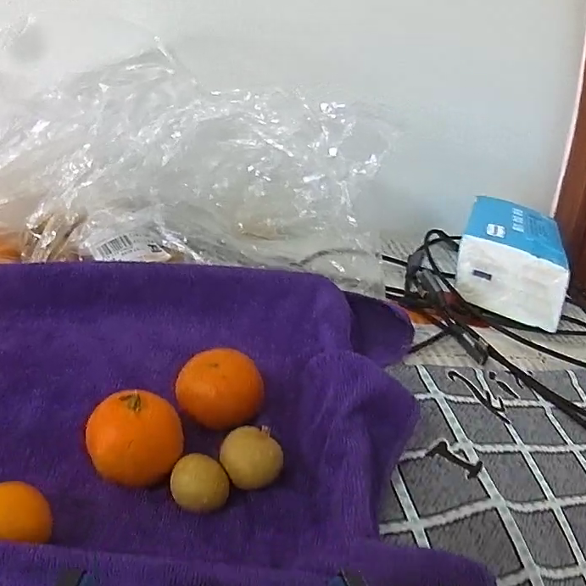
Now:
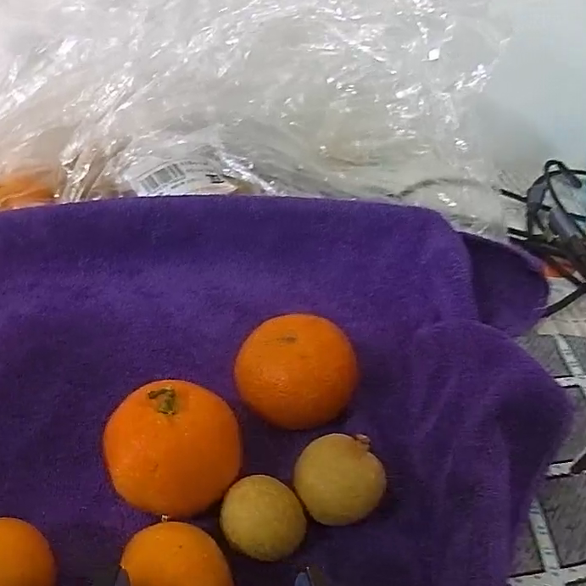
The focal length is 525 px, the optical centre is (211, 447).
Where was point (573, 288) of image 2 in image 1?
[438, 331]
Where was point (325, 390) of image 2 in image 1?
[240, 400]
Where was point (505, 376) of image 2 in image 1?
[367, 388]
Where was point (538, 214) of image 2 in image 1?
[415, 274]
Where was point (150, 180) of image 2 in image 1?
[105, 247]
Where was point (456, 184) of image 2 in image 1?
[346, 253]
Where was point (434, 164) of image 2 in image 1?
[329, 238]
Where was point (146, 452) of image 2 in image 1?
[121, 434]
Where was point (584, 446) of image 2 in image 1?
[437, 439]
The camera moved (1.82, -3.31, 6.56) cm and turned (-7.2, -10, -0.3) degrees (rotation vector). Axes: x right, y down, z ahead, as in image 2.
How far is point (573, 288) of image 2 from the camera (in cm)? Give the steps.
In image 1: (438, 331)
Lens distortion: too large to triangulate
Depth by eye ≈ 21.7 cm
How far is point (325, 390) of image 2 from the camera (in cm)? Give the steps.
In image 1: (240, 400)
Lens distortion: small
Corrected for the turn = (240, 400) rotated by (7.2, 10, 0.3) degrees = (336, 331)
Shift in y = 331 - 390 = -59 px
Pixels from centre = 331 - 447 = -116 px
Depth = (focal length · move down - pixels from centre · move ahead) / shift = (525 · (-3.31) - (-116) · 6.56) / (-59) = (-1737.75 - (-760.96)) / (-59) = -976.79 / (-59) = 16.6 cm
